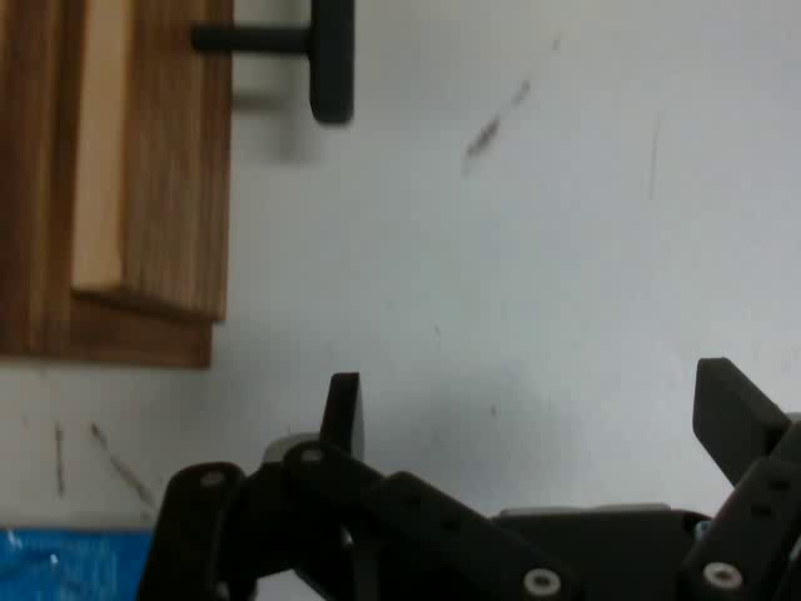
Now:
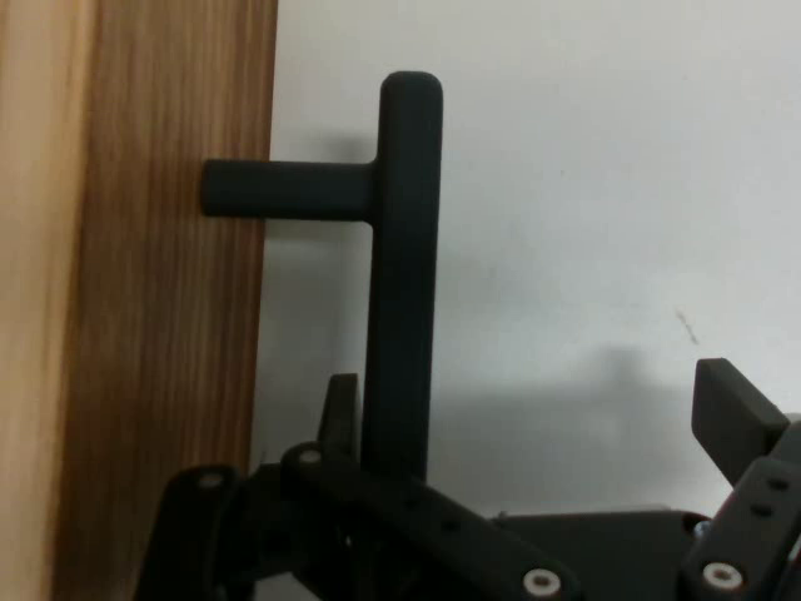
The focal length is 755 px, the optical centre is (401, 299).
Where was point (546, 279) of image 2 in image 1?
out of view
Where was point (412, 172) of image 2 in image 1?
out of view
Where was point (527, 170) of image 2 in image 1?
out of view
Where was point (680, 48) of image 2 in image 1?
out of view
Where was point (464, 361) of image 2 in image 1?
out of view
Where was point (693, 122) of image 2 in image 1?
out of view
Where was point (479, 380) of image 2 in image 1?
out of view
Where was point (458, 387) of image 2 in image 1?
out of view
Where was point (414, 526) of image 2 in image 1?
on the gripper
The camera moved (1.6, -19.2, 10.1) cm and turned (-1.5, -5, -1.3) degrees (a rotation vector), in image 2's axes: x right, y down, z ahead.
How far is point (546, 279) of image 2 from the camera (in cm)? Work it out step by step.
Match in image 1: out of view, so can't triangulate
Estimated depth ≈ 22.2 cm
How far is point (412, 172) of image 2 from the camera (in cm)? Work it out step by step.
Match in image 1: out of view, so can't triangulate
Estimated depth ≈ 16.2 cm
